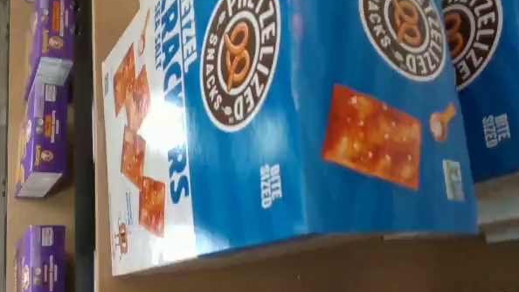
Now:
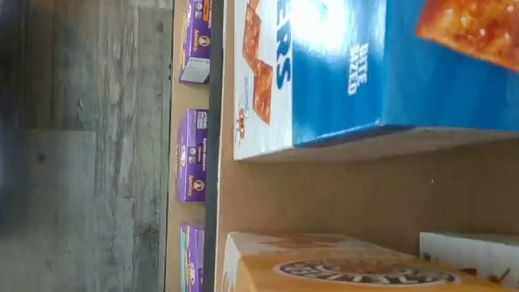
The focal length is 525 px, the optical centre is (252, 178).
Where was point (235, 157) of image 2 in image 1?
[114, 273]
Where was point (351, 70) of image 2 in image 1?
[263, 186]
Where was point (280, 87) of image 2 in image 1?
[175, 202]
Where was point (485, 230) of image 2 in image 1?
out of view
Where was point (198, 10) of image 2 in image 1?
[39, 125]
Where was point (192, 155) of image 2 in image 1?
[37, 275]
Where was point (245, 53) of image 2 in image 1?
[126, 171]
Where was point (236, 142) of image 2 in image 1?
[115, 258]
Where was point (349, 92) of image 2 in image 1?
[264, 205]
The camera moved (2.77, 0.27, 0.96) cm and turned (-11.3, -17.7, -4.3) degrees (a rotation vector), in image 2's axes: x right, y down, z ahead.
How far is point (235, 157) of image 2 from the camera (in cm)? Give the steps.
Match in image 1: (114, 273)
Lens distortion: small
Without the rotation = (114, 273) rotated by (11.3, 17.7, 4.3) degrees = (278, 162)
Parallax in x = 278 - 235 = 43 px
Pixels from centre = 278 - 252 = 26 px
Depth = (focal length * move right - pixels from centre * move ahead) / parallax = (525 * 2.77 - 26 * 0.96) / 43 = (1454.25 - 24.96) / 43 = 1429.29 / 43 = 33.2 cm
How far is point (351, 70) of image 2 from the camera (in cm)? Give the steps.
Match in image 1: (263, 186)
Lens distortion: small
Without the rotation = (263, 186) rotated by (11.3, 17.7, 4.3) degrees = (437, 85)
Parallax in x = 437 - 351 = 86 px
Pixels from centre = 437 - 252 = 185 px
Depth = (focal length * move right - pixels from centre * move ahead) / parallax = (525 * 2.77 - 185 * 0.96) / 86 = (1454.25 - 177.6) / 86 = 1276.65 / 86 = 14.8 cm
